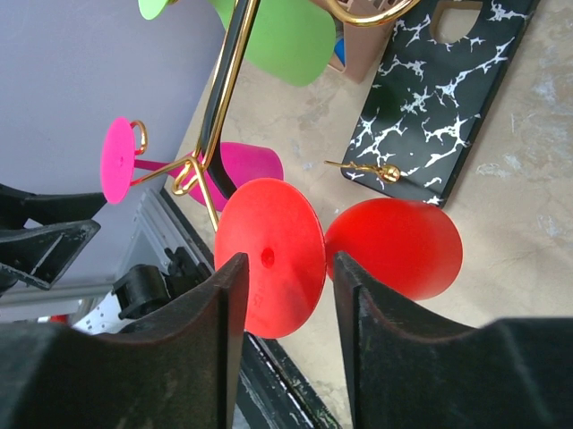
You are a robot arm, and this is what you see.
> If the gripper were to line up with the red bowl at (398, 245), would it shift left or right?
My answer: right.
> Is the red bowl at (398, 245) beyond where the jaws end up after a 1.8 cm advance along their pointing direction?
Yes.
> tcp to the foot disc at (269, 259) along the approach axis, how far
9 mm.
